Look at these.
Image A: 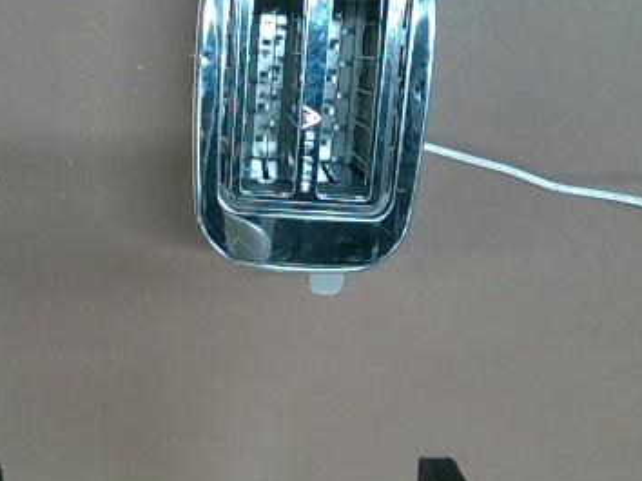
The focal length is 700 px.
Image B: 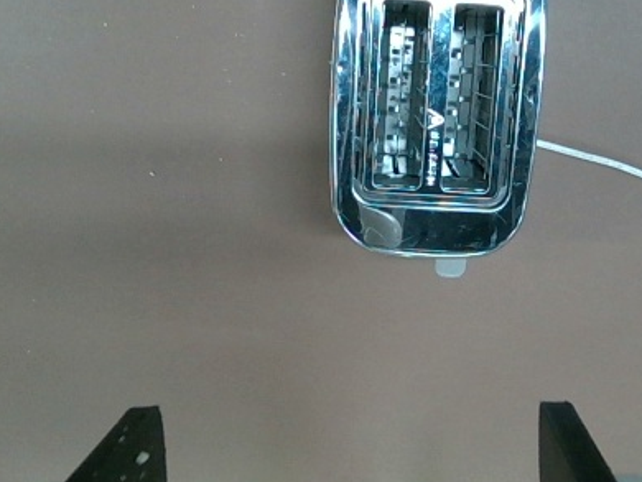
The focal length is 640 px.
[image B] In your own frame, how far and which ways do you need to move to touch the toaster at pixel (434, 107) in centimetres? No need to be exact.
right: 4; up: 8; forward: 33
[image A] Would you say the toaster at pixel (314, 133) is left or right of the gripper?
right
